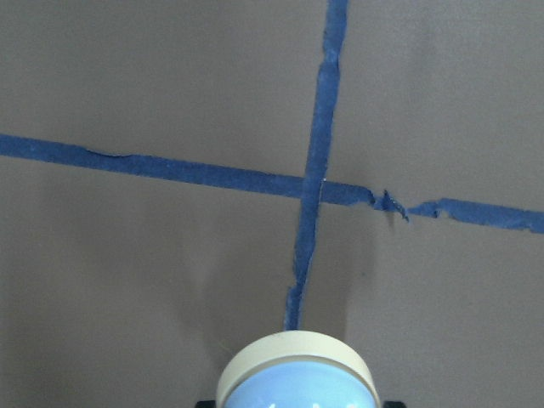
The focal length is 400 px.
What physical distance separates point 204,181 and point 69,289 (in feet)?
0.285

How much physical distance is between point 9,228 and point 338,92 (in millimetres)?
174

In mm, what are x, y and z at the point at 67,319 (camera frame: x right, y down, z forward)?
(-103, 57, 198)

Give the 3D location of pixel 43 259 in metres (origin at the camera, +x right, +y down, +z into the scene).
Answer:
(-0.113, 0.026, 0.196)

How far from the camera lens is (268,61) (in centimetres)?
18.6

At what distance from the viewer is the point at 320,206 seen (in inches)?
7.45

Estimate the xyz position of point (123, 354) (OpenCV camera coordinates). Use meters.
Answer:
(-0.074, 0.074, 0.198)

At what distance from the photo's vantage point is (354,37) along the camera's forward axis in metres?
0.183

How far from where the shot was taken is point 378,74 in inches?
7.25

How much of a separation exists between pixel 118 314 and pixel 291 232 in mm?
95

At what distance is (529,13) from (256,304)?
0.187m

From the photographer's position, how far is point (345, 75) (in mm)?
185

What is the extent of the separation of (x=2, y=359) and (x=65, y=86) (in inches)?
5.56

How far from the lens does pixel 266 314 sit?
0.194 metres

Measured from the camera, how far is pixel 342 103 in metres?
0.186

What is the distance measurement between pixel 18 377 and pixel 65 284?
0.184 feet

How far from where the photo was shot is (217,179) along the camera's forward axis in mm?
190

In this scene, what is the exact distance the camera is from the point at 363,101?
18.5 centimetres
